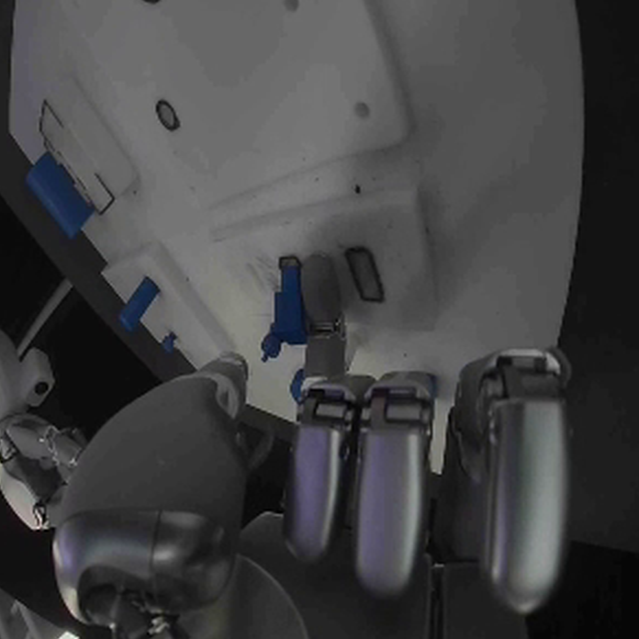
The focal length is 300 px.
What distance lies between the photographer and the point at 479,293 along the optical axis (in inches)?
4.14

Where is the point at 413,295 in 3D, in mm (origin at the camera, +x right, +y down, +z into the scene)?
(36, -8, 110)

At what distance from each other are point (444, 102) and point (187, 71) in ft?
0.27

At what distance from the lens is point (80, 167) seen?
0.14m

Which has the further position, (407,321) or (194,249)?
(194,249)

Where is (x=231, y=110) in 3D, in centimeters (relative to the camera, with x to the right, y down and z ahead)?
(-2.8, -5.8, 9.1)

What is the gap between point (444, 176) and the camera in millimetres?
85

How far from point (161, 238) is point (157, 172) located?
0.05 meters

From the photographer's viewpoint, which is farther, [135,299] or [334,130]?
[135,299]

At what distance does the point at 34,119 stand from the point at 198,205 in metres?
0.19

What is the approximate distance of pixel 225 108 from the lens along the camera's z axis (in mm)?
91

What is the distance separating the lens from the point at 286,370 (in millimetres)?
226

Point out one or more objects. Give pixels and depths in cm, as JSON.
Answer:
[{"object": "board", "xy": [293, 16], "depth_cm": 6.5}]

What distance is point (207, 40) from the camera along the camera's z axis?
0.08 metres

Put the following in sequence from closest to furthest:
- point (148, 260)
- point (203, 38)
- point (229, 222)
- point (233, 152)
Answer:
point (203, 38)
point (233, 152)
point (229, 222)
point (148, 260)

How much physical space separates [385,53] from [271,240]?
0.08 metres

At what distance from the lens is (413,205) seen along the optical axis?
0.09 metres

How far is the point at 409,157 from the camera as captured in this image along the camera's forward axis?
0.284 ft
